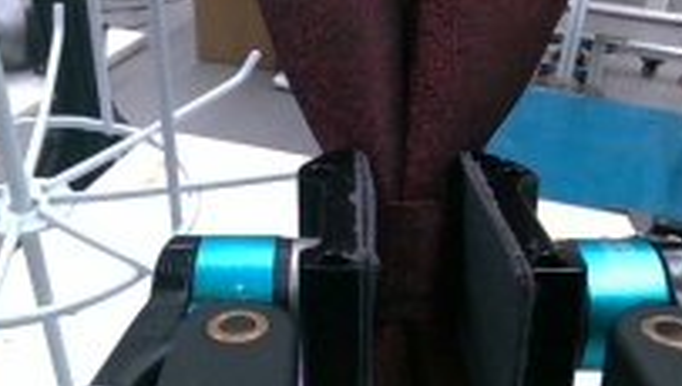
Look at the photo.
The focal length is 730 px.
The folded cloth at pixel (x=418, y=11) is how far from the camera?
0.3ft
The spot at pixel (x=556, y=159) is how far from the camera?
5.1ft
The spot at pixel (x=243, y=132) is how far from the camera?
7.0ft
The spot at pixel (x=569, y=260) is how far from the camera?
0.3ft
